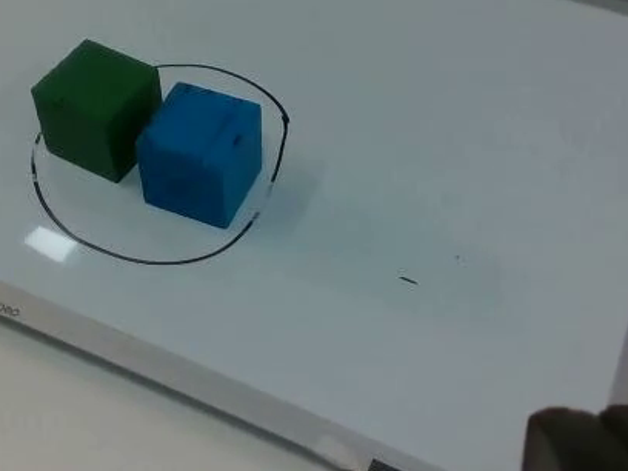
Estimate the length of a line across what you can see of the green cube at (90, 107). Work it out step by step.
Real size ~ 6.6 cm
Opposite edges: (68, 161), (115, 51)
Size in pixels = sqrt((115 - 68)**2 + (161 - 51)**2) = 120 px
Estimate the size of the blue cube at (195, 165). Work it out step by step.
Real size ~ 6.8 cm
Opposite edges: (179, 215), (220, 92)
Size in pixels = sqrt((220 - 179)**2 + (215 - 92)**2) = 130 px
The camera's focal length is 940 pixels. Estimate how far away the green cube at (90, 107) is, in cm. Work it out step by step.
Distance from the camera = focal length * real size / size in pixels = 940 * 6.6 / 120 = 51.7 cm
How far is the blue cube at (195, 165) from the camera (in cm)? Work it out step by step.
Distance from the camera = focal length * real size / size in pixels = 940 * 6.8 / 130 = 49.2 cm
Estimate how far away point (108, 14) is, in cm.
62.4
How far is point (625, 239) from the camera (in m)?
0.490
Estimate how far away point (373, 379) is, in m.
0.436
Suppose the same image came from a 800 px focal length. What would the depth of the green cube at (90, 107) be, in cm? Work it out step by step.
Distance from the camera = focal length * real size / size in pixels = 800 * 6.6 / 120 = 44.0 cm
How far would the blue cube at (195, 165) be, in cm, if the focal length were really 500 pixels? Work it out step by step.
Distance from the camera = focal length * real size / size in pixels = 500 * 6.8 / 130 = 26.2 cm
